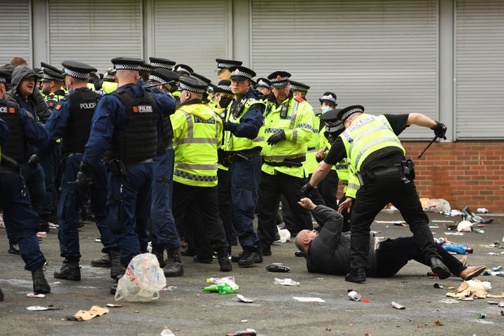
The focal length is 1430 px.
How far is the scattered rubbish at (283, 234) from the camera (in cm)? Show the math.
Endpoints: (278, 226), (278, 242)
Physical span ≈ 21.7 cm
Span in pixels = 242 - 226 = 16 px
Distance = focal length * physical span / span in pixels = 1430 * 21.7 / 16 = 1939.4 cm
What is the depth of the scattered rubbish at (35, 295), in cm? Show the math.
Endpoints: (26, 294), (45, 296)
Physical span ≈ 16.2 cm
Span in pixels = sqrt((45 - 26)^2 + (296 - 294)^2) = 19 px
Distance = focal length * physical span / span in pixels = 1430 * 16.2 / 19 = 1219.3 cm
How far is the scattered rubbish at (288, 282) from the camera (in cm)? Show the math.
Endpoints: (273, 281), (300, 283)
Physical span ≈ 25.6 cm
Span in pixels = sqrt((300 - 273)^2 + (283 - 281)^2) = 27 px
Distance = focal length * physical span / span in pixels = 1430 * 25.6 / 27 = 1355.9 cm
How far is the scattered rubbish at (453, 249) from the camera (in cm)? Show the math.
Endpoints: (442, 246), (467, 247)
Physical span ≈ 31.0 cm
Span in pixels = sqrt((467 - 442)^2 + (247 - 246)^2) = 25 px
Distance = focal length * physical span / span in pixels = 1430 * 31.0 / 25 = 1773.2 cm
